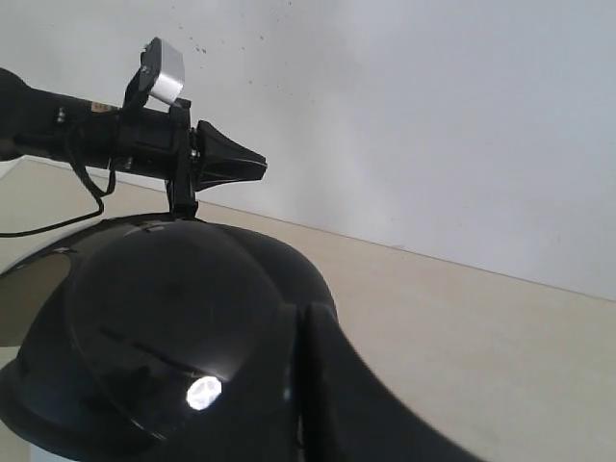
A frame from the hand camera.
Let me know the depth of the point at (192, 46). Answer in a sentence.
That's 65.2 cm.

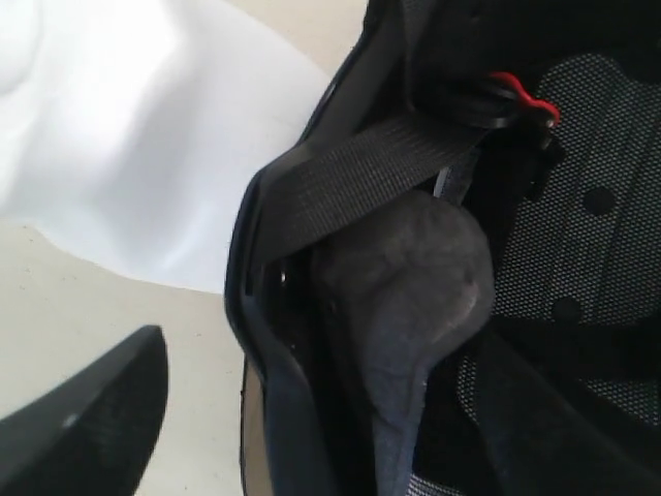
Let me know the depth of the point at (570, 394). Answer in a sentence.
That's 8.8 cm.

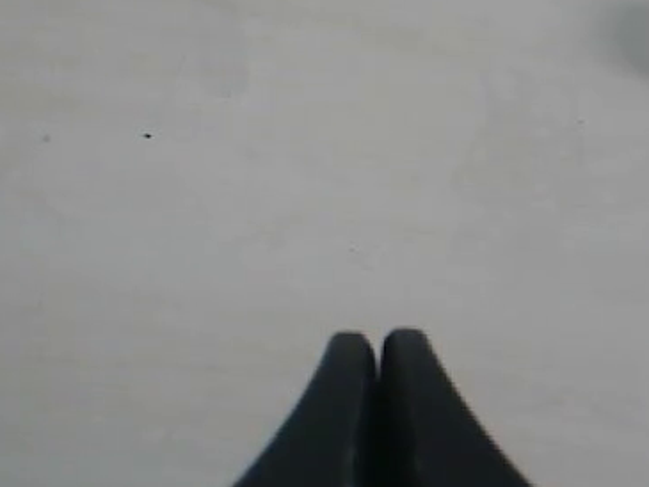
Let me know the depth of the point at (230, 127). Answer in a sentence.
That's 50.1 cm.

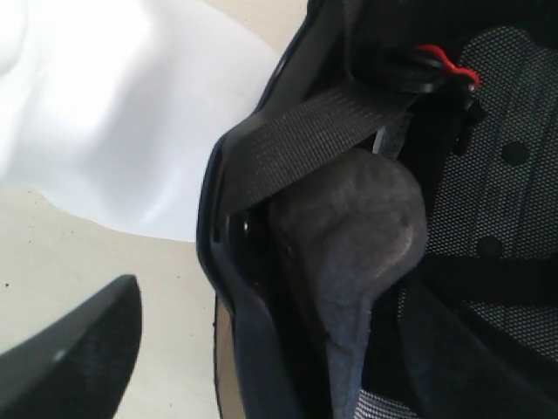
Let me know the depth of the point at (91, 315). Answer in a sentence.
That's 9.1 cm.

